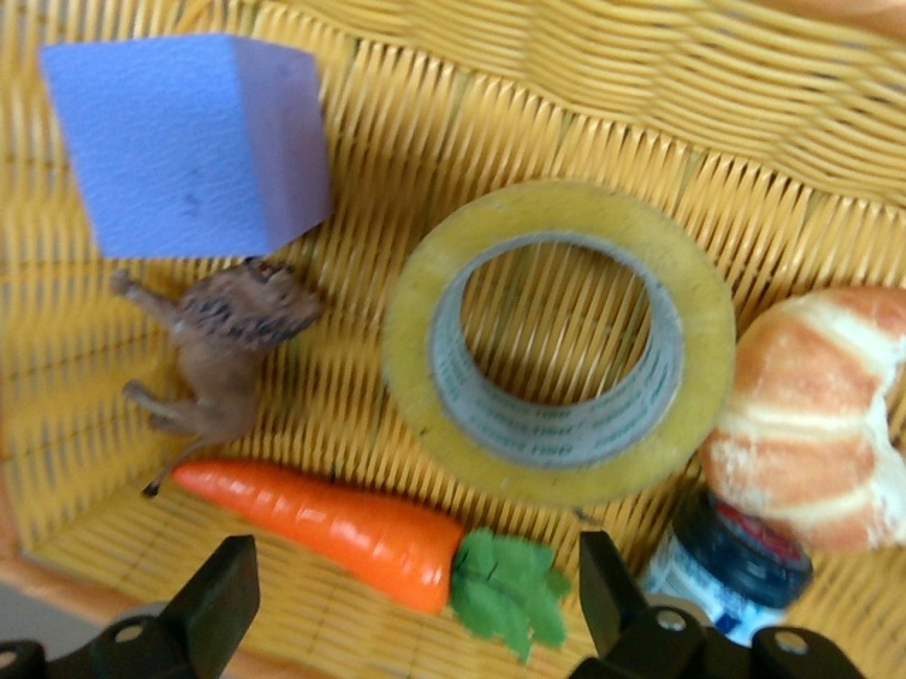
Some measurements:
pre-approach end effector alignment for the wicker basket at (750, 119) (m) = 0.104 to the right, 0.129 up
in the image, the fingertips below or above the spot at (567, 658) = above
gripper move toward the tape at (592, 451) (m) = 0.059 to the right, 0.017 up, 0.032 forward
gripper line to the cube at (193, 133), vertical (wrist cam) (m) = 0.120 up
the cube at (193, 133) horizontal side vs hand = left
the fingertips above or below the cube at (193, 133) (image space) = below
